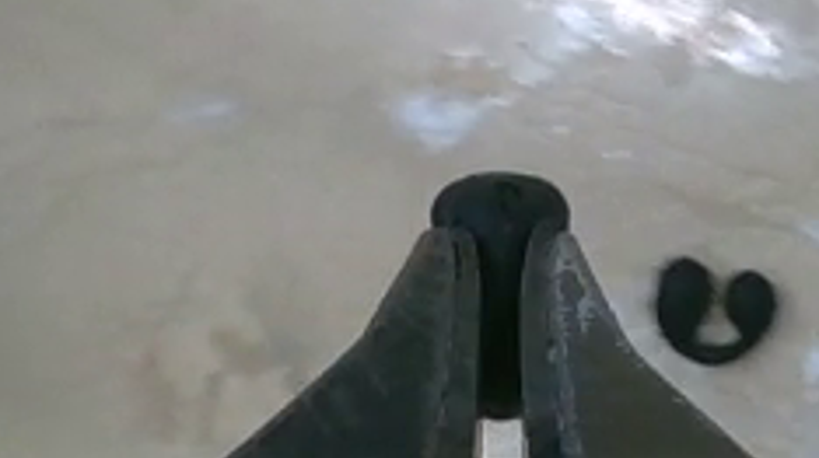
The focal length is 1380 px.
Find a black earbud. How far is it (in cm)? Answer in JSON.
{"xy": [687, 284], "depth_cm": 30.0}
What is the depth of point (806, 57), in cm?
30.9
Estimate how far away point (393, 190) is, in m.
0.342
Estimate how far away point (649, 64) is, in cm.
32.3
